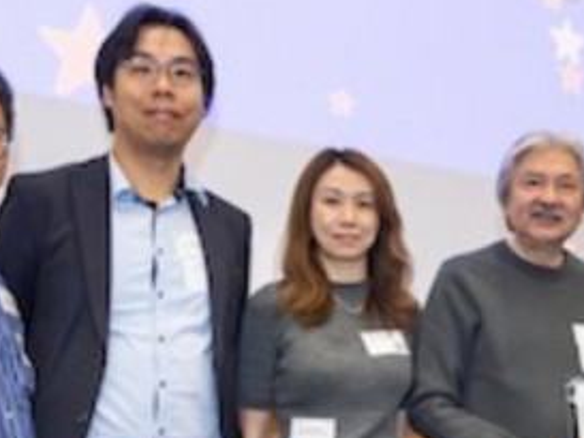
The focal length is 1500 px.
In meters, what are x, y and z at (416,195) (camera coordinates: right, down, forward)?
(0.27, -0.05, 3.29)

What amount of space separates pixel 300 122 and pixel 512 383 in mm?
837

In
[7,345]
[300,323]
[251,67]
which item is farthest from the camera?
[251,67]

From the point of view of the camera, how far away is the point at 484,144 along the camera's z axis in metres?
3.41

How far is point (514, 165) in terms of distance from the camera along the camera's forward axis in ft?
8.55

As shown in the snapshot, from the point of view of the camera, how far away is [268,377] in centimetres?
246

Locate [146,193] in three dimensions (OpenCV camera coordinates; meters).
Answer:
(-0.21, -0.04, 2.30)

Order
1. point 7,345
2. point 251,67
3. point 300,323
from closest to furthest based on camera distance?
point 7,345, point 300,323, point 251,67

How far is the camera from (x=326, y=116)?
315 centimetres

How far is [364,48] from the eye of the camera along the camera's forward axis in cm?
322

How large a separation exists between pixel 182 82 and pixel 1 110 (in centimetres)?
37

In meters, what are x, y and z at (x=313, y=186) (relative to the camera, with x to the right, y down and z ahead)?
(0.04, -0.05, 2.55)

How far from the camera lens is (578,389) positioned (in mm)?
2484

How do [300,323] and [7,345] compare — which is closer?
[7,345]

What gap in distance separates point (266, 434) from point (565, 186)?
0.66m

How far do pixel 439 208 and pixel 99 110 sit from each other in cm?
83

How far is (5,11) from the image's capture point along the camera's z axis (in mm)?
2750

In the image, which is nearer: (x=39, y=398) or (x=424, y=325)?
(x=39, y=398)

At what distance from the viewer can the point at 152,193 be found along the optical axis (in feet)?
7.58

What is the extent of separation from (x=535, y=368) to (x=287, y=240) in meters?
0.48

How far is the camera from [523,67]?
349cm

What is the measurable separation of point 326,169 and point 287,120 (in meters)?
0.57

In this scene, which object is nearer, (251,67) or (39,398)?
(39,398)
